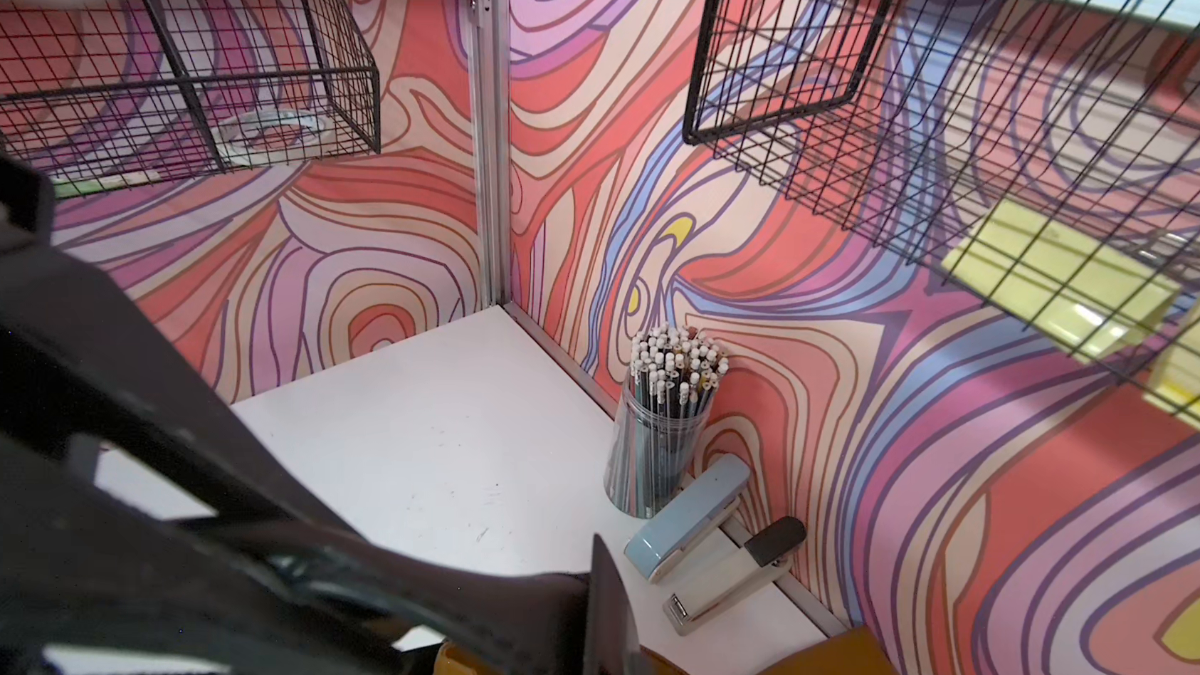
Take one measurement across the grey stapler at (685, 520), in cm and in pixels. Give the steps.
Physical span ≈ 15.0 cm
Edges: (636, 567), (745, 465)
Span in pixels = √((745 − 636)² + (567 − 465)²) = 149 px
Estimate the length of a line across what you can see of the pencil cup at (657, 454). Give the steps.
Physical span ≈ 7.8 cm
Edges: (612, 442), (689, 463)
Span in pixels = √((689 − 612)² + (463 − 442)²) = 80 px
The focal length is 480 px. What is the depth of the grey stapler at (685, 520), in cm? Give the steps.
Distance from the camera = focal length × physical span ÷ span in pixels = 480 × 15.0 ÷ 149 = 48.3 cm
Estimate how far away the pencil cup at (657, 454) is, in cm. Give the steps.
Distance from the camera = focal length × physical span ÷ span in pixels = 480 × 7.8 ÷ 80 = 46.8 cm
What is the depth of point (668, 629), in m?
0.450
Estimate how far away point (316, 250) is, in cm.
57.8
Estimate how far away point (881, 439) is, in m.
0.399
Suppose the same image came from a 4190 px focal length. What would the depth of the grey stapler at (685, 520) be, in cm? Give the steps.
Distance from the camera = focal length × physical span ÷ span in pixels = 4190 × 15.0 ÷ 149 = 421.8 cm
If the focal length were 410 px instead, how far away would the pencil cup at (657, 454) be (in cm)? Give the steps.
Distance from the camera = focal length × physical span ÷ span in pixels = 410 × 7.8 ÷ 80 = 40.0 cm
